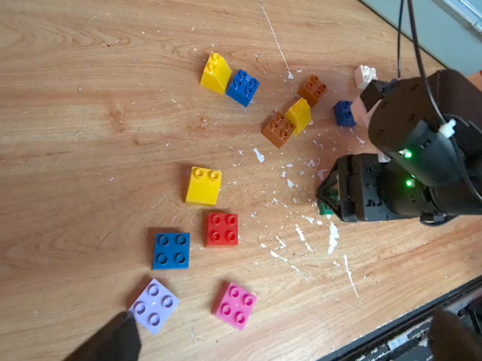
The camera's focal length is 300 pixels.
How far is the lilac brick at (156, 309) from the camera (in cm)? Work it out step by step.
Physical span ≈ 3.2 cm
Opposite edges: (139, 295), (168, 318)
Span in pixels = √((168 − 139)² + (318 − 295)²) = 37 px
Distance = focal length × physical span / span in pixels = 300 × 3.2 / 37 = 25.9 cm
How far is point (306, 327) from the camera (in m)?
0.330
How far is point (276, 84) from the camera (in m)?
0.431
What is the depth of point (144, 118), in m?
0.334
